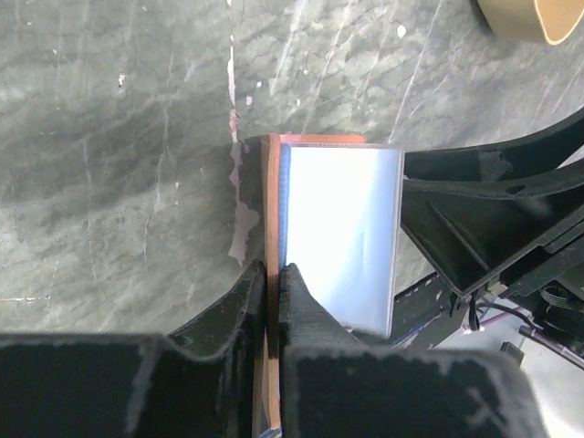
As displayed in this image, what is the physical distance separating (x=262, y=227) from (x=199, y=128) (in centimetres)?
7.2

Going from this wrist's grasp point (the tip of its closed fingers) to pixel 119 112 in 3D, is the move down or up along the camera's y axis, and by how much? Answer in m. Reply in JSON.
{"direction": "up", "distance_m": 0.060}

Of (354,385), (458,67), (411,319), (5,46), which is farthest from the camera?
(411,319)

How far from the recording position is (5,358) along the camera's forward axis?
34mm

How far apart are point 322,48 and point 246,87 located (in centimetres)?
4.9

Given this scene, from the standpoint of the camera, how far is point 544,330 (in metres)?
0.433

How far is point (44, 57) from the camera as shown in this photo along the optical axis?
0.132 metres

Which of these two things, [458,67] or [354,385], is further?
[458,67]

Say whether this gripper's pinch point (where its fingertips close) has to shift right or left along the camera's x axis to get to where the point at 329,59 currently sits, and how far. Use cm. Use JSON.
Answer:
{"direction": "right", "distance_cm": 2.6}

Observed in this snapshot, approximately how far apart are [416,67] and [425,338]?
12.28 inches

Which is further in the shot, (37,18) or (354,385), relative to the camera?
(37,18)

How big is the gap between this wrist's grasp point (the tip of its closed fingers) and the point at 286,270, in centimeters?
1.7

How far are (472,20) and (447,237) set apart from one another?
0.163 m

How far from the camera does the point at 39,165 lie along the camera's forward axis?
144 mm

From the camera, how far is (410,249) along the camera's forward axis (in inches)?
13.72

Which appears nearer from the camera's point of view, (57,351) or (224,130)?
(57,351)

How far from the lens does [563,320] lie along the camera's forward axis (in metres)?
0.415

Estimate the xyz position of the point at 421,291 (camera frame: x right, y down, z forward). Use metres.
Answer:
(0.131, 0.074, 0.398)

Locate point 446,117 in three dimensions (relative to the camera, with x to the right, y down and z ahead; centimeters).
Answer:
(11.9, -7.8, 30.3)

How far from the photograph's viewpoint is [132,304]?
0.193 m

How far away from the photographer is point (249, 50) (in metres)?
0.178

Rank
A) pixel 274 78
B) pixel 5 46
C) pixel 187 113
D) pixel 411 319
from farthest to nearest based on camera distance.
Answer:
pixel 411 319 > pixel 274 78 > pixel 187 113 > pixel 5 46

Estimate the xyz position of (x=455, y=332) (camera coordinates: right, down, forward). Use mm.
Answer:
(216, 150, 516)

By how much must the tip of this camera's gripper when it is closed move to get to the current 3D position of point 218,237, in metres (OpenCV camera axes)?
(-0.033, -0.008, 0.061)

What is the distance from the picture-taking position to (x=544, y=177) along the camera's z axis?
18.4cm

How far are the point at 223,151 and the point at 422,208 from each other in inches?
4.51
